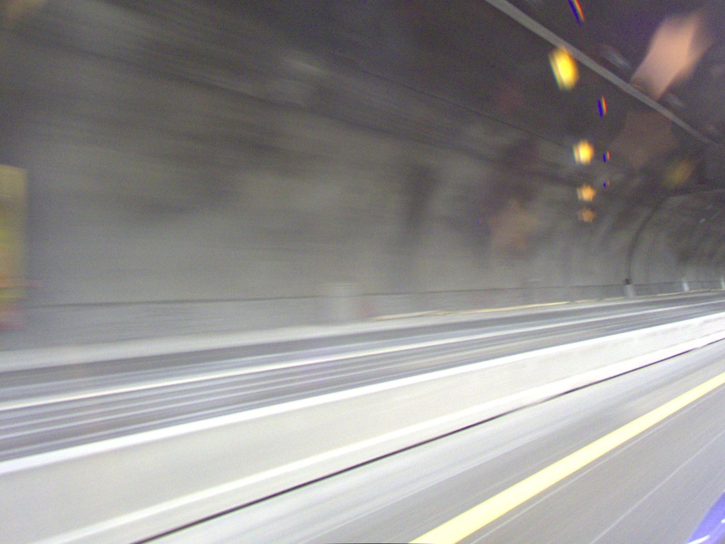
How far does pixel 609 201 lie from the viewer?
20525mm

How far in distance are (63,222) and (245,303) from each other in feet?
12.9

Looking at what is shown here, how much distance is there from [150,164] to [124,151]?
0.52m

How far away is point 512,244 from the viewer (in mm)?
17596

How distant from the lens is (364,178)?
12.2 meters

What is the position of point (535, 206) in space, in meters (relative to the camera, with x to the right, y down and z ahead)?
(6.89, -2.50, 17.60)

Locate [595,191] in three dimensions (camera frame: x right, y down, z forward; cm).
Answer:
(1022, -339, 1930)

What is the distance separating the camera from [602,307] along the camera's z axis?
691 inches

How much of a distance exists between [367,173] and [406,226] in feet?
7.93

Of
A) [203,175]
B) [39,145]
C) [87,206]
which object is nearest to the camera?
[39,145]

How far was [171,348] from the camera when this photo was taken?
8283 millimetres

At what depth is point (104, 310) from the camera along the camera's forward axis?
9082 millimetres

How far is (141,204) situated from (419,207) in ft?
25.6

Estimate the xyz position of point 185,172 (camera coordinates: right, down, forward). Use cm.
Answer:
(-371, -202, 959)

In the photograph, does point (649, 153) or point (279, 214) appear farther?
point (649, 153)

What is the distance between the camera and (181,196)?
9.73 metres

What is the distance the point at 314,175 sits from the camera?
11374 mm

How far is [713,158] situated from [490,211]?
11.8m

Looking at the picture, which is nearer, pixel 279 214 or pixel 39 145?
pixel 39 145

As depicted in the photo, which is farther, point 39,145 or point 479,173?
point 479,173

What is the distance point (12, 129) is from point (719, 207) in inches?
1418

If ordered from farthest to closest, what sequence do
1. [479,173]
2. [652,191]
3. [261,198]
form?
[652,191], [479,173], [261,198]

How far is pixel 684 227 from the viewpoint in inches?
1101
